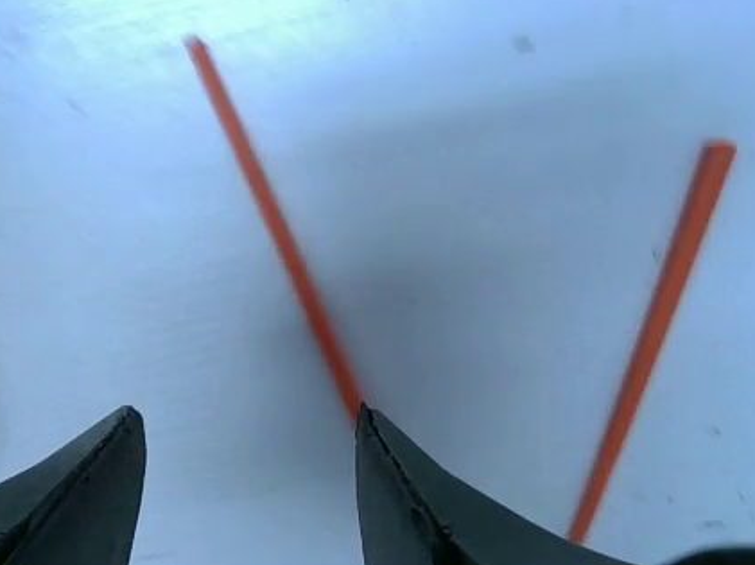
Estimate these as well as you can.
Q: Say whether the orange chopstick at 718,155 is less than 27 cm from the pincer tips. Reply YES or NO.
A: YES
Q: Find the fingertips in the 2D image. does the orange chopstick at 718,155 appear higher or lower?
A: higher
